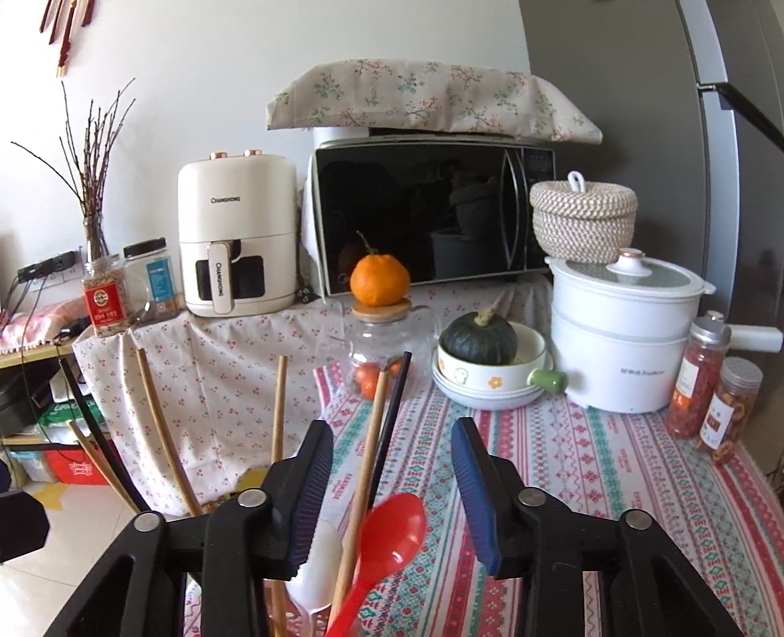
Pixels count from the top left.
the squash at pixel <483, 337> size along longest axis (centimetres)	10.4
